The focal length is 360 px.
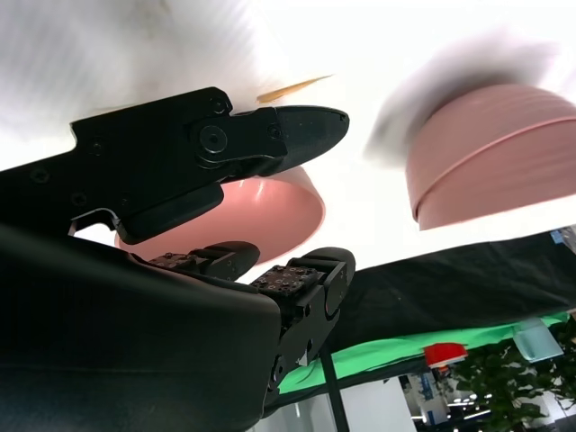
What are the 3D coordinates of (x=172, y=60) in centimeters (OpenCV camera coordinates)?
(-5.9, -7.9, 17.6)

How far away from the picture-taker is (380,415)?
2.25 meters

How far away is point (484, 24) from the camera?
212mm

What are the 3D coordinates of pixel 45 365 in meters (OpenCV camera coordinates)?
(-0.037, 0.022, 0.053)

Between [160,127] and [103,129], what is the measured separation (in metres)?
0.01

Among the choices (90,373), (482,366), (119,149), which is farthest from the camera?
(482,366)

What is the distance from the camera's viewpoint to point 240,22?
0.17 meters

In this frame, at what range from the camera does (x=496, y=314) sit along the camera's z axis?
0.81 metres

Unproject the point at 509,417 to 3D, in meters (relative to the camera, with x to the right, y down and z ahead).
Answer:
(1.793, 1.624, 2.865)

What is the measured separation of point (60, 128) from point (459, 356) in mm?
886

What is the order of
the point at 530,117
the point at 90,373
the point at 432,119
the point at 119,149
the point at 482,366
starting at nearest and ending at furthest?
1. the point at 90,373
2. the point at 119,149
3. the point at 530,117
4. the point at 432,119
5. the point at 482,366

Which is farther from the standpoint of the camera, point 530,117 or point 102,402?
point 530,117

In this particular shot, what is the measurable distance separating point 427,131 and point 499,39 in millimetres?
71

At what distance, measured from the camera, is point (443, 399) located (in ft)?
12.94

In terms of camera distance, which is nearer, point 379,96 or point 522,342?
point 379,96

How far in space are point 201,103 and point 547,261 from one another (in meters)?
1.03

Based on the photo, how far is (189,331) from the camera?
6.9 centimetres

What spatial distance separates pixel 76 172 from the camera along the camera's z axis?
2.86 inches

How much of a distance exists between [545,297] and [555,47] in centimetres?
77.5

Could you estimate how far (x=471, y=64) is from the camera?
0.787 ft

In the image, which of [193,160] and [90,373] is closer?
[90,373]

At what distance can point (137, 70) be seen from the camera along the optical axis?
175 mm

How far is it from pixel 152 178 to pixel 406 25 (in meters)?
0.18
